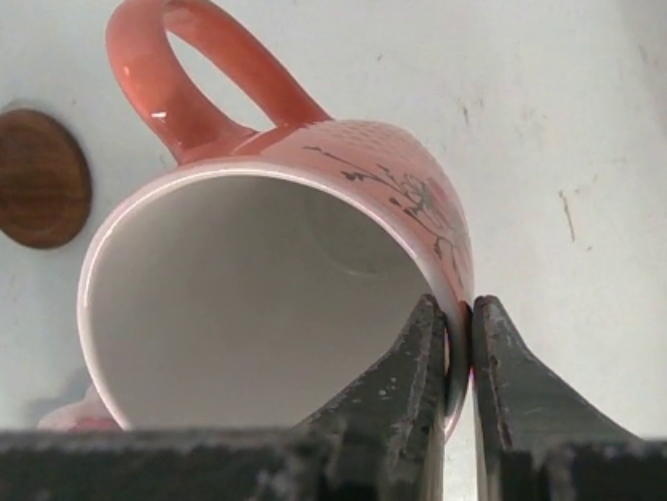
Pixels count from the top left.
the spot at pixel column 471, row 319 observed depth: 12.8 cm
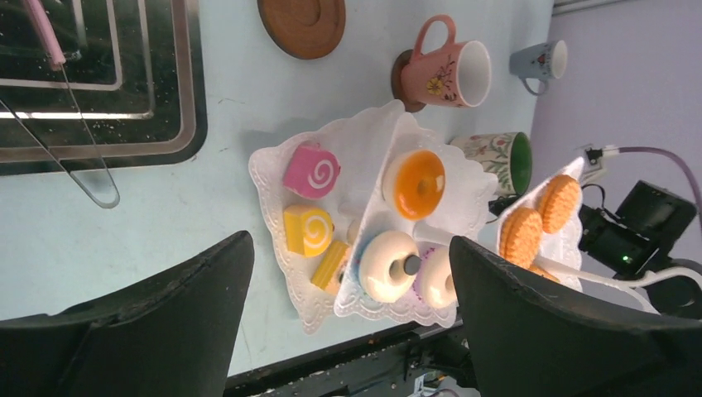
the spot at pixel column 665, row 199 observed depth: 43.6 cm
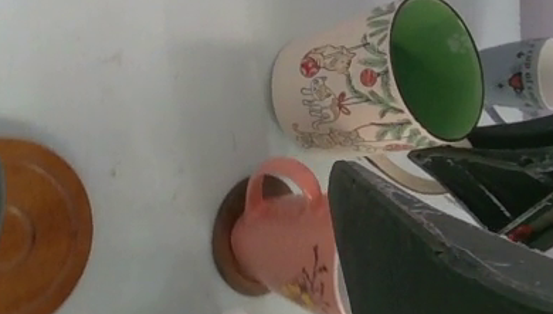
the spot at pixel column 33, row 198 observed depth: 33.0 cm
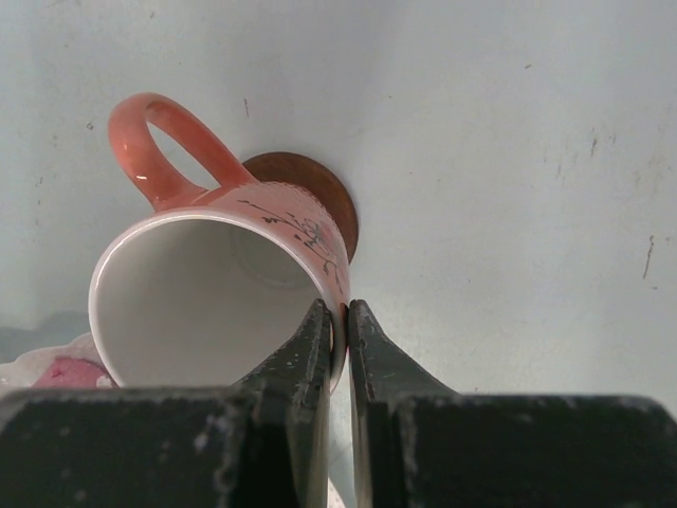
the spot at pixel column 514, row 211 observed depth: 25.5 cm
